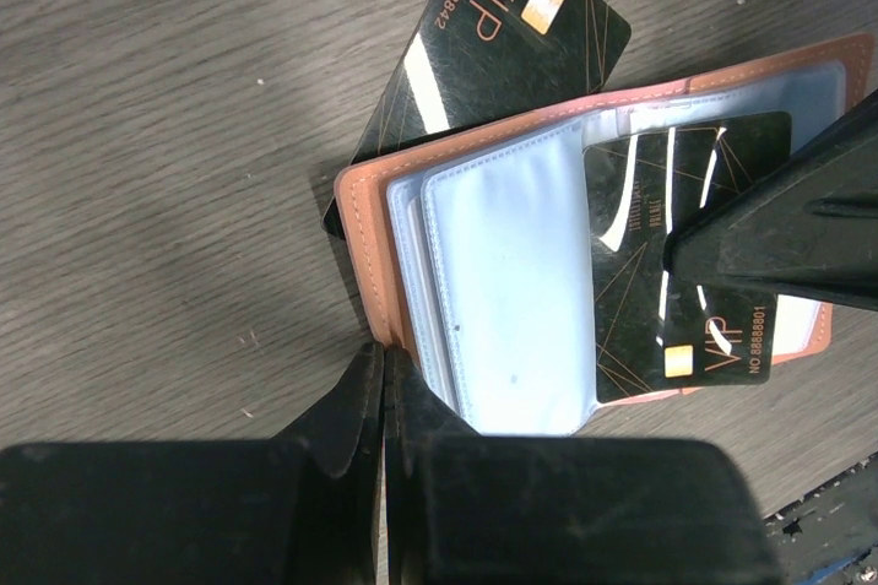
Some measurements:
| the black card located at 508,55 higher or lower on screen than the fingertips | higher |
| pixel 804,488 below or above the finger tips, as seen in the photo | below |
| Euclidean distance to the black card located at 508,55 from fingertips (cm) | 9 |
